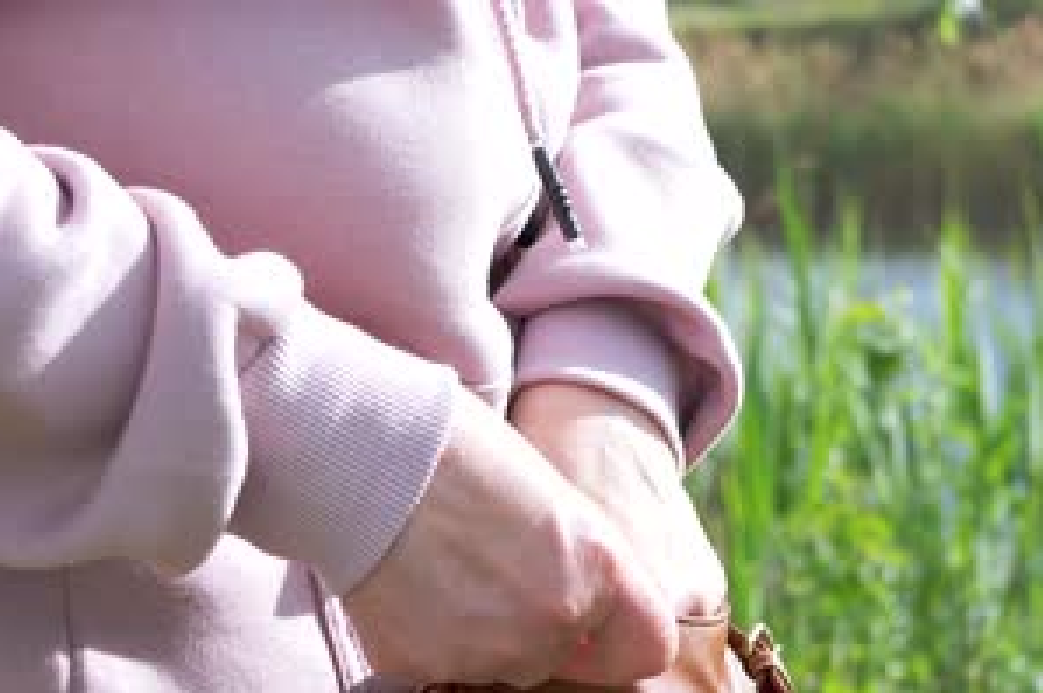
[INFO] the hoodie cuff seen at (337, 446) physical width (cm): 8
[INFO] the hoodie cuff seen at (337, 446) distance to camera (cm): 153
